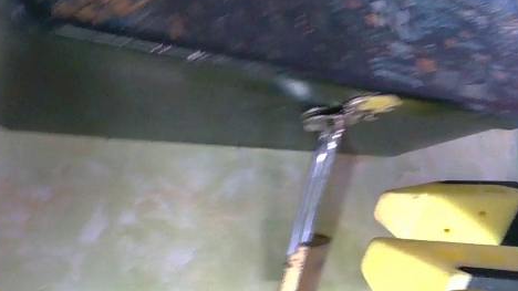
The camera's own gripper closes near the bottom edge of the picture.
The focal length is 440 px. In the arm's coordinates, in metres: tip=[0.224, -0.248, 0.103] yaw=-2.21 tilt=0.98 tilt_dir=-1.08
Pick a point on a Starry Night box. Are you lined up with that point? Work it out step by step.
Starry Night box: pixel (196, 13)
Spot straight below the gripper: (97, 289)
Error right in the picture ≈ -0.008 m, after correcting for the viewing angle (in raw pixels, the point is right of the landing spot)
Error up in the picture ≈ 0.066 m
Picture right, in the arm's axes = (cos(yaw), sin(yaw)) = (cos(-2.21), sin(-2.21)) = (-0.597, -0.803)
Picture up, in the arm's axes = (-sin(yaw), cos(yaw)) = (0.803, -0.597)
Move = error right × picture right + error up × picture up = -0.008 × (-0.597, -0.803) + 0.066 × (0.803, -0.597) = (0.058, -0.033) m
Goal = tip + move = (0.224, -0.248) + (0.058, -0.033) = (0.282, -0.281) m
Length of the move = √(0.058² + (-0.033)²) = 0.067 m
Lined up (within 0.02 m)? 0.067 ≥ 0.02, so no
